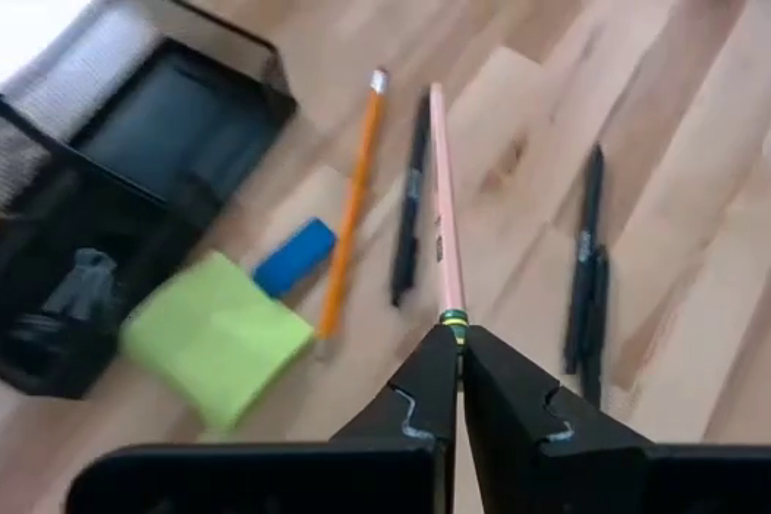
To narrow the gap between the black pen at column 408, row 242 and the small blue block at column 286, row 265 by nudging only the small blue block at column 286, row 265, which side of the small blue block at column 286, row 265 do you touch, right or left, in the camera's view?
Left

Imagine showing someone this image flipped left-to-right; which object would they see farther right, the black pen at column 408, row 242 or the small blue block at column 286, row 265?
The small blue block

